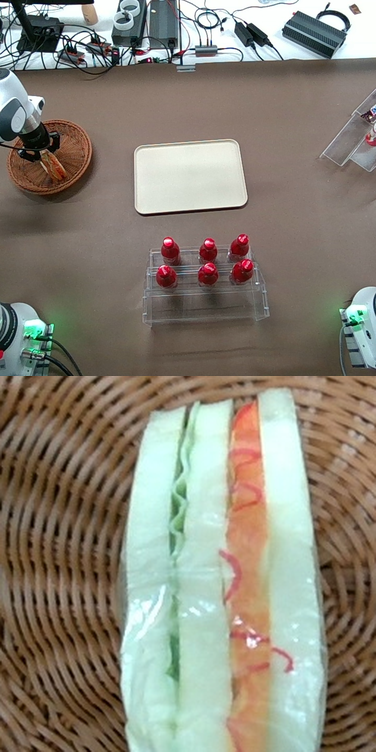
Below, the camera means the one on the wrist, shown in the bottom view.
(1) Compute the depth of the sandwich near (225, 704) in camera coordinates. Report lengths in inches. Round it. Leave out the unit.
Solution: 5
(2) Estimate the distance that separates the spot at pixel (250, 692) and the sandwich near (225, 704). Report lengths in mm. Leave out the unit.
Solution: 6
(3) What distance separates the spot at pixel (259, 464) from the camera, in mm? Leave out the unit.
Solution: 159
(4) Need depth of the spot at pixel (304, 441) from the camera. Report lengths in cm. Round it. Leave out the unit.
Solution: 19
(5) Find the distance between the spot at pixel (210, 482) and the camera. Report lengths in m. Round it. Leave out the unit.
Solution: 0.16
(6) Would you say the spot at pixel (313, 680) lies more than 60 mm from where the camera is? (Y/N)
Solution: Y
